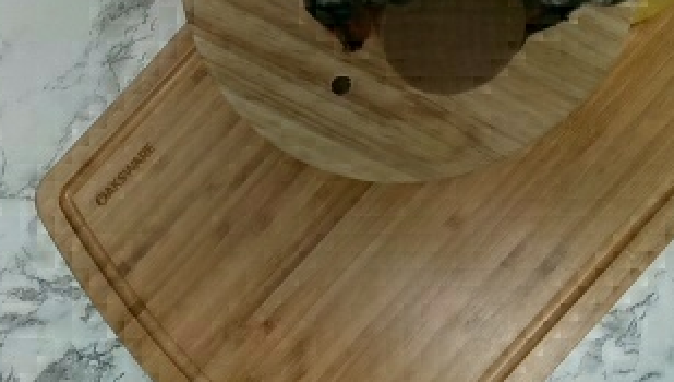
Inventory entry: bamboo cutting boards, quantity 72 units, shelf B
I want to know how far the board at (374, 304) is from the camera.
37.8 cm.

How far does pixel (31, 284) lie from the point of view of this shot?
42.8 cm.

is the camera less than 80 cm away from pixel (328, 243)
Yep.

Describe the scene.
A round wooden board with a small dark hole rests on a larger rectangular wooden board with a groove around its edge. Both are on a white, grey-veined marble-look surface. A brown rounded shape and some dark parts show at the top of the view.

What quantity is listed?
72 units

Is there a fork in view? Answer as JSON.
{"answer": "no"}

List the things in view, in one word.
Boards

